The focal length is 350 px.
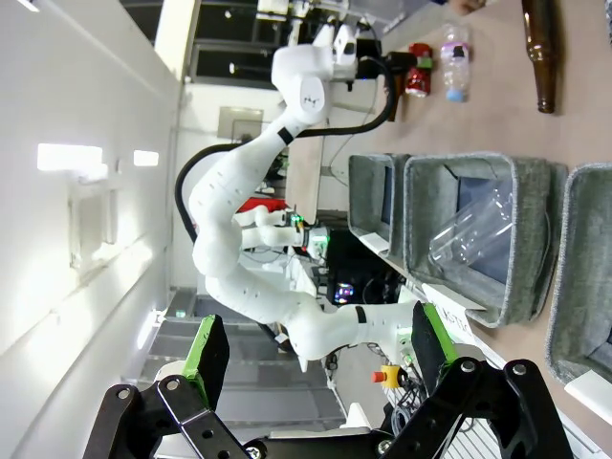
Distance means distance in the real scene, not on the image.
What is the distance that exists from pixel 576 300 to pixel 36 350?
8.709ft

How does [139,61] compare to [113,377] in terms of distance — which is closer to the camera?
[113,377]

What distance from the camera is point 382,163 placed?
91.9cm

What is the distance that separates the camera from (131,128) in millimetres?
3472

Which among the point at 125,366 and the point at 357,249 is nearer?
the point at 357,249

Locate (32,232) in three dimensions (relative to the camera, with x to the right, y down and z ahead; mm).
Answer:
(-1812, -23, 1808)

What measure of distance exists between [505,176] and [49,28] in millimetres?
2680

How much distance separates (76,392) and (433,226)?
295.9 centimetres

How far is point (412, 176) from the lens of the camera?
0.615 meters

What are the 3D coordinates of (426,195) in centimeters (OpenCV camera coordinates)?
(22.8, -7.7, 63.0)

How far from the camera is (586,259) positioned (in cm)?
28.9

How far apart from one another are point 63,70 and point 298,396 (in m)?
4.110

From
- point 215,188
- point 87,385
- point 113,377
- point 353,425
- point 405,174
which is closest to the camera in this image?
point 405,174

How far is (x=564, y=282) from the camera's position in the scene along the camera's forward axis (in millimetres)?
286

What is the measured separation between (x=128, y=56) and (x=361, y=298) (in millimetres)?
3348

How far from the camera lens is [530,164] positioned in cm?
35.2

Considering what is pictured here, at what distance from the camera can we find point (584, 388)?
23.9 cm

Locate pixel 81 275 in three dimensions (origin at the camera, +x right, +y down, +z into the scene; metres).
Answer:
(-1.914, 0.337, 2.548)

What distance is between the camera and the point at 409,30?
8.216ft

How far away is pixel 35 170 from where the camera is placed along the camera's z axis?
71.23 inches

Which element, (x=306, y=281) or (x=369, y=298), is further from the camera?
(x=369, y=298)

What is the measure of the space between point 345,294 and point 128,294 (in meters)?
2.556

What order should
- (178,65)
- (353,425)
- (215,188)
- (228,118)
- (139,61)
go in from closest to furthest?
(215,188)
(353,425)
(139,61)
(178,65)
(228,118)
